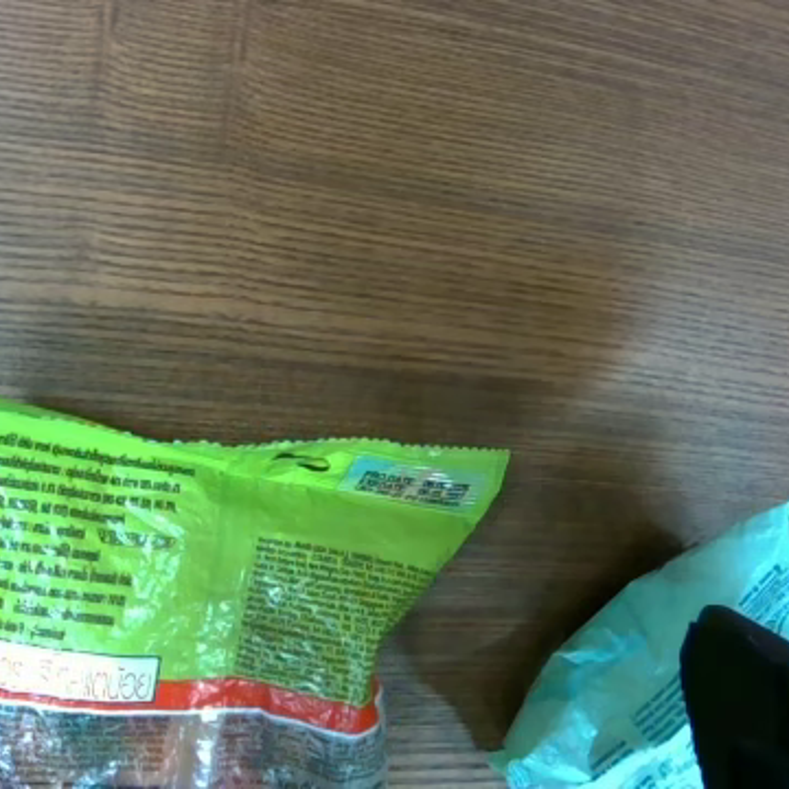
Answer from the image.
In comparison with the green snack bag at (196,577), is the pale teal plastic packet positioned left or right in the photo?

right

Compared to the pale teal plastic packet, which way vertically is the green snack bag at (196,577) in the image, down or up?

up

